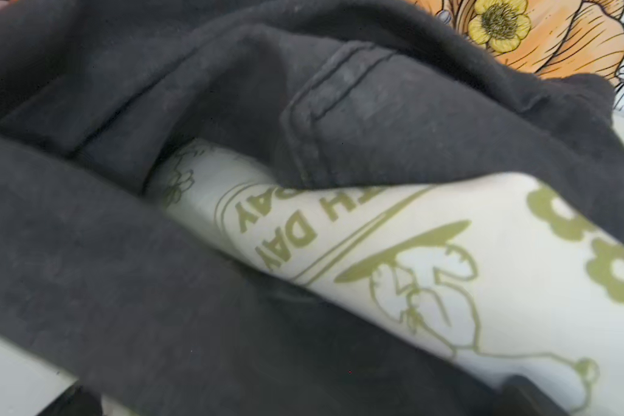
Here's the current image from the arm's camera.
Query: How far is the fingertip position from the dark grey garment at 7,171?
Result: 7.8 centimetres.
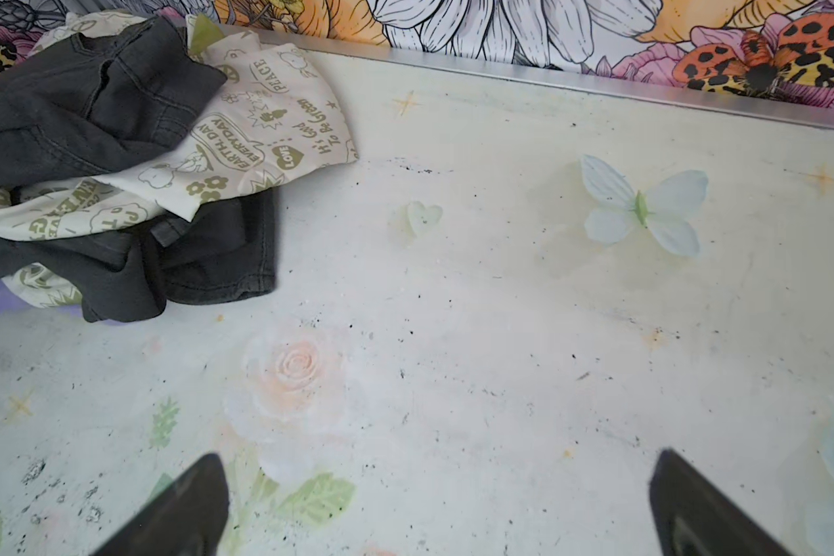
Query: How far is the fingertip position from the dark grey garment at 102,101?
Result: 41.1 centimetres.
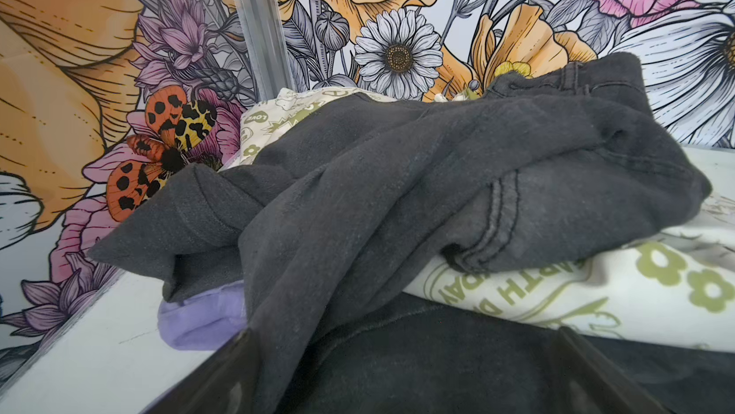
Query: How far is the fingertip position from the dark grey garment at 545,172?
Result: 7.7 centimetres.
